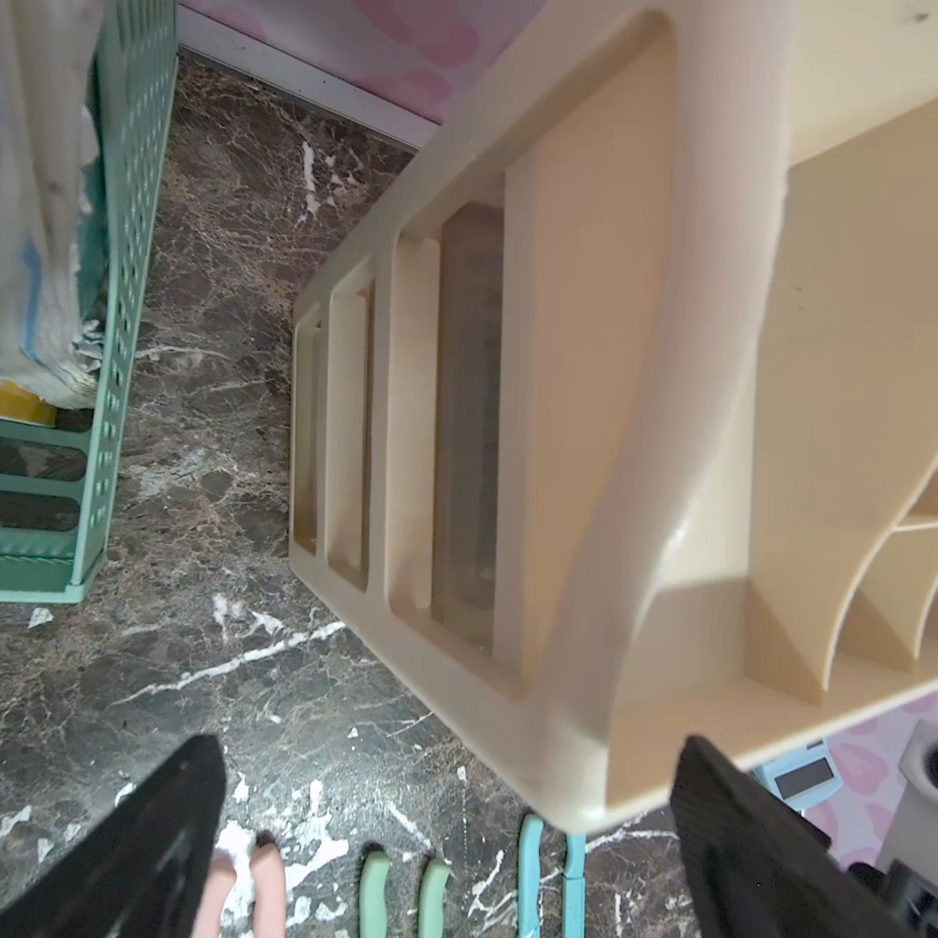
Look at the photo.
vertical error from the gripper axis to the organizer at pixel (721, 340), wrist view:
7.0 cm up
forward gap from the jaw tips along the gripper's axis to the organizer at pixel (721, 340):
1.0 cm
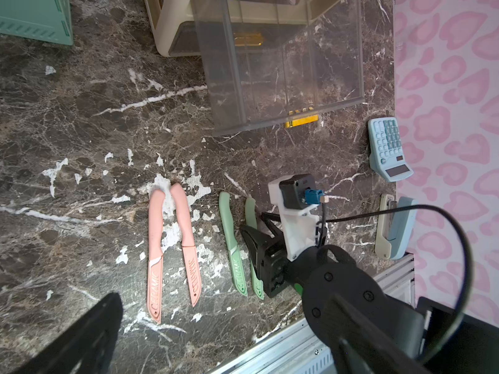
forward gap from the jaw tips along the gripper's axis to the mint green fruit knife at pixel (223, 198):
21.7 cm
